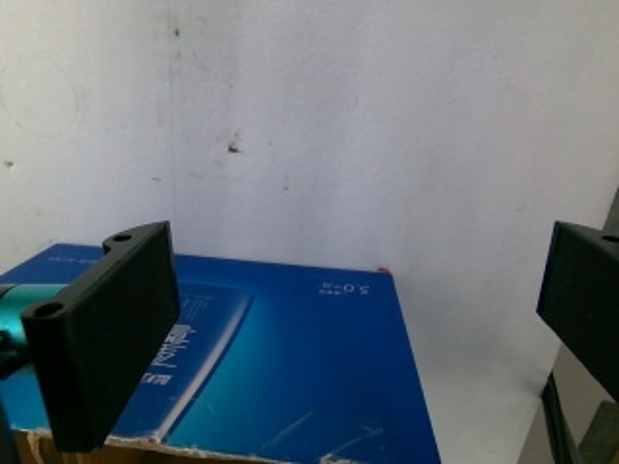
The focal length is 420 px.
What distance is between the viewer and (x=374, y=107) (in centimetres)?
26.6

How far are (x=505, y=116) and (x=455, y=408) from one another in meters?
0.243

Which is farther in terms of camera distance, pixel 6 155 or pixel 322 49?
pixel 6 155

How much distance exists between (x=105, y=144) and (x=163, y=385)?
0.570 feet

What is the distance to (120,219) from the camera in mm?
302

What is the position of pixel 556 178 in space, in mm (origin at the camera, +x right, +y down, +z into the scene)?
(167, -36, 277)

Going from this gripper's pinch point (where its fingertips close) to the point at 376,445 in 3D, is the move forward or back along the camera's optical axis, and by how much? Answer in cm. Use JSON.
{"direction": "forward", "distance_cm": 5.1}

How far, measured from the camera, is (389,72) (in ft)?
0.846

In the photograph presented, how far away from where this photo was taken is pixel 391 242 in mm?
300

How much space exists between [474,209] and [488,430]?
20.9 cm

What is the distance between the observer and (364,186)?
286mm

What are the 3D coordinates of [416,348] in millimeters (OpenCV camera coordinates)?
(86, 94, 333)

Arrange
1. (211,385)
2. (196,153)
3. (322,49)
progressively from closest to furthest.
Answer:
(211,385) → (322,49) → (196,153)

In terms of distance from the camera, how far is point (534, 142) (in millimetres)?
269

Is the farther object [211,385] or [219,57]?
[219,57]

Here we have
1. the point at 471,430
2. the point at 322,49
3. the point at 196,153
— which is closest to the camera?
the point at 322,49

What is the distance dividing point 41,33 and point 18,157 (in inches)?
3.29

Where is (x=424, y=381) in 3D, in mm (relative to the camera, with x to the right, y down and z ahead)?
(96, 125, 346)

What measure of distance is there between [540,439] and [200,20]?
1.408ft

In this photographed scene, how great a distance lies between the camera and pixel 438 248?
0.985 feet

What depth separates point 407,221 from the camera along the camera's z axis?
29.3cm

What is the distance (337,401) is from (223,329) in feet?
0.249

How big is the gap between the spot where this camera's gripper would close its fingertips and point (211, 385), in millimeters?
113

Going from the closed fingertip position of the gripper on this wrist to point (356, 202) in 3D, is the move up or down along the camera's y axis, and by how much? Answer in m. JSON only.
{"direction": "up", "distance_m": 0.028}

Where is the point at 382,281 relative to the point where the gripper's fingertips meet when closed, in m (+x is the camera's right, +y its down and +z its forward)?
(0.038, 0.027, 0.179)

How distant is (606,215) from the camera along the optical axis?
28.6 centimetres

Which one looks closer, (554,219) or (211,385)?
(211,385)
